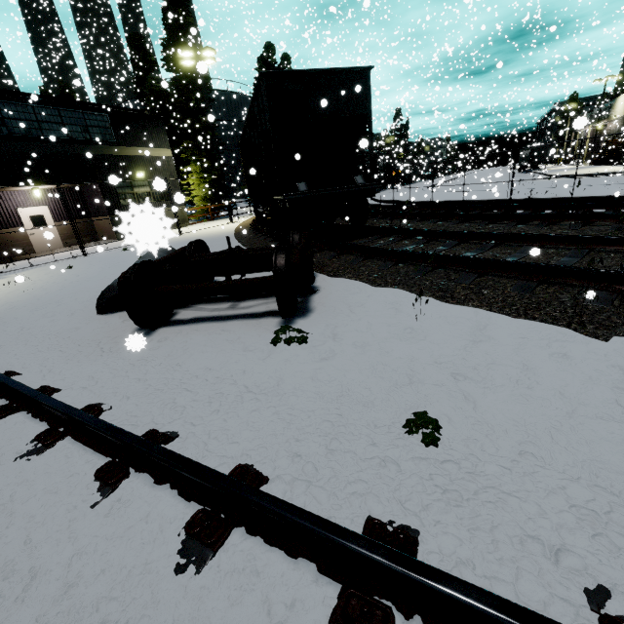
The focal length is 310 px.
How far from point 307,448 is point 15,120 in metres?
22.6

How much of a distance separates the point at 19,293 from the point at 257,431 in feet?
31.3

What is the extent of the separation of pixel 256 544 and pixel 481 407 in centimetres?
181

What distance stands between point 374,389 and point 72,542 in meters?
2.16

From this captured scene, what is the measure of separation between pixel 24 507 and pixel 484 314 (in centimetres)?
442

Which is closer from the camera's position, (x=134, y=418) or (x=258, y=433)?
(x=258, y=433)

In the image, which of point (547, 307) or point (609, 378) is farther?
point (547, 307)

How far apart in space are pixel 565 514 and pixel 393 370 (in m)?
1.56

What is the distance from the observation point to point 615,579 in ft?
4.03

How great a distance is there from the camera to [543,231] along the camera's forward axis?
24.5 ft

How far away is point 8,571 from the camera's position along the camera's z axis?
1.52 meters

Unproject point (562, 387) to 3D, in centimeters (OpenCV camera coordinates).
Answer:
(196, 59, 244)

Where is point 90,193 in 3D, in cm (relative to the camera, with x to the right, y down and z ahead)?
(-1396, -746, 1964)

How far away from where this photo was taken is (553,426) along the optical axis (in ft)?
6.87

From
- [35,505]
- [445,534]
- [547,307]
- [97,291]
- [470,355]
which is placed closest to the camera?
[445,534]

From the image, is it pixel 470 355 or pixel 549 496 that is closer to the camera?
pixel 549 496

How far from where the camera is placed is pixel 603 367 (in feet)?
8.63

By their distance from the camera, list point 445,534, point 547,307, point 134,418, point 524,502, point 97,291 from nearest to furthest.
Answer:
point 445,534 → point 524,502 → point 134,418 → point 547,307 → point 97,291

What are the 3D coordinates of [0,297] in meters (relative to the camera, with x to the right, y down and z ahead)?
(-8.04, -0.36, 8.05)

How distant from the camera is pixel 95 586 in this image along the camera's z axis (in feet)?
4.70

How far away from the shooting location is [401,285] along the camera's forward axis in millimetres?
5109

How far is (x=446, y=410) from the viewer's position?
234 cm

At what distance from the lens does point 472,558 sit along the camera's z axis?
1.34m
